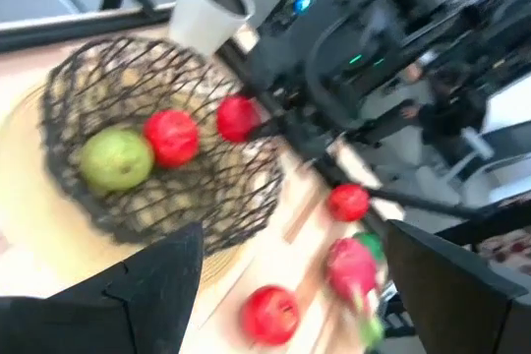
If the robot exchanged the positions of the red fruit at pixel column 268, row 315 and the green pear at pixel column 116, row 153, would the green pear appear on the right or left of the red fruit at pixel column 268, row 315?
right
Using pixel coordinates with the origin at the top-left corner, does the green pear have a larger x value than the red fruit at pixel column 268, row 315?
no
